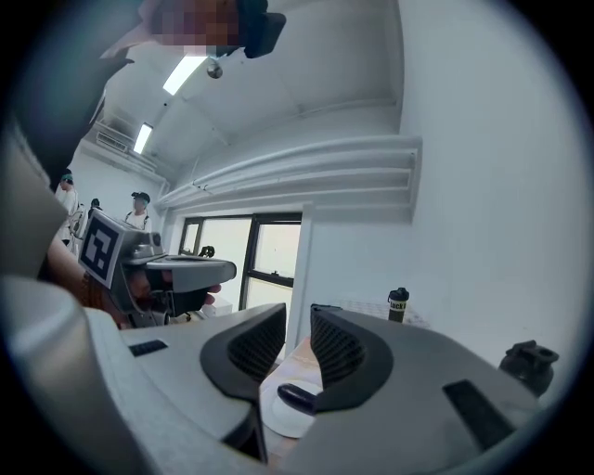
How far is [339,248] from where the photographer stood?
128.5 cm

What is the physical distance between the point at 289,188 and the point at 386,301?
155.6 cm

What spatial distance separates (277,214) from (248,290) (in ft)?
4.035

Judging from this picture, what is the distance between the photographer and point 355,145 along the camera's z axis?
2.860 ft

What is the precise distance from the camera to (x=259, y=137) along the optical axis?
6.313ft

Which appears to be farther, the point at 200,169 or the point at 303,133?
the point at 200,169

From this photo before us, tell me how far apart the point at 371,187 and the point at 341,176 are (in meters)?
0.326

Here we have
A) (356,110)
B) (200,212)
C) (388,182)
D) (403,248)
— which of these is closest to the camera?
(403,248)

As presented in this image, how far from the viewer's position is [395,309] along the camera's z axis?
553mm

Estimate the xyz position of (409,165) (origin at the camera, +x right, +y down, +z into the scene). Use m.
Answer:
(0.943, -0.577, 0.931)

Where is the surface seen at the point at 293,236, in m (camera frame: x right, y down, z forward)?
(-0.066, 0.036, 1.822)

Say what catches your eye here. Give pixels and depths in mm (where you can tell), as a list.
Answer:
- dark bottle [398,303]: 552 mm
- plate [276,417]
- eggplant [298,396]

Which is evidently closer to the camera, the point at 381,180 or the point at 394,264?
the point at 394,264

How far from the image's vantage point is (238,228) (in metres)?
2.290

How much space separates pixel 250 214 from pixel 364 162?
5.807ft

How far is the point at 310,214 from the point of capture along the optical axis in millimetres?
1456

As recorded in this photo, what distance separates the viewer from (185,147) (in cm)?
234.1

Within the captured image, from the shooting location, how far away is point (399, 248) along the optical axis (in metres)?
1.070
